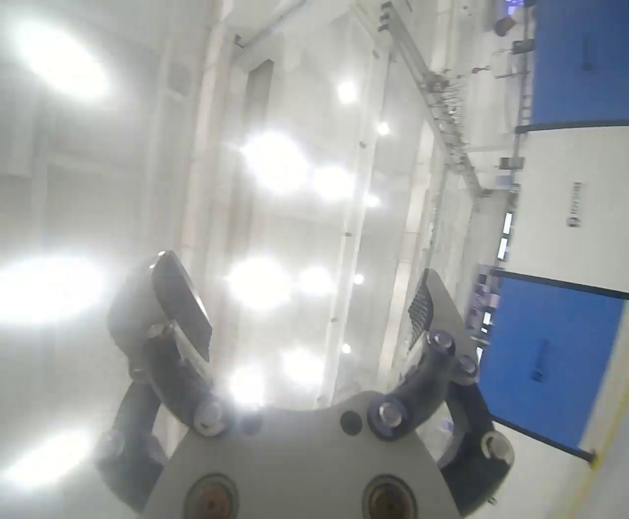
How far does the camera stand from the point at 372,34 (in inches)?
155.82

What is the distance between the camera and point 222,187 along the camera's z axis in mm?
4188

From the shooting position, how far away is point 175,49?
3.451m

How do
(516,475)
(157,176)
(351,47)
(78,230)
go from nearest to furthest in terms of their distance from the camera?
(516,475) < (78,230) < (157,176) < (351,47)

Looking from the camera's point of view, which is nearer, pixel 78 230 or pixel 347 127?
pixel 78 230

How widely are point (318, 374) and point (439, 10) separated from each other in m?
7.620

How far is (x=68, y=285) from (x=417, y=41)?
7.367 metres

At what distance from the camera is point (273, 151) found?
13.531ft

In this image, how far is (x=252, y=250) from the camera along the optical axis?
4.149m

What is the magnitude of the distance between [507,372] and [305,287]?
313.5 cm

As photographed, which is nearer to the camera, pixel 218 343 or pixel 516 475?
pixel 516 475

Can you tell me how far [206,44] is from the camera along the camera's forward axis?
12.341 feet

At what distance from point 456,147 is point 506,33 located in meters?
2.202

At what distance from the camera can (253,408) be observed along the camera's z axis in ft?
0.201

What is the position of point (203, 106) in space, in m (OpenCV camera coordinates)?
(-1.734, -2.581, 3.863)

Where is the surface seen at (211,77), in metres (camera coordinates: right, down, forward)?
(-1.588, -3.043, 3.790)

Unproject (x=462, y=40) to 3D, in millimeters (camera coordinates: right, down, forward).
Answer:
(2978, -4179, 4087)

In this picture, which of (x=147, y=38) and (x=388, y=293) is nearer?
(x=147, y=38)

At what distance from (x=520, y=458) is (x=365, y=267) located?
3.522 meters

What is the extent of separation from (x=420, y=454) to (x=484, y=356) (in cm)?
315.7

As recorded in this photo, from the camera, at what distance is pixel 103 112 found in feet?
10.073

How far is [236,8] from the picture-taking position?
3514 mm

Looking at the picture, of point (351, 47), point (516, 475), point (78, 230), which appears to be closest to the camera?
point (516, 475)
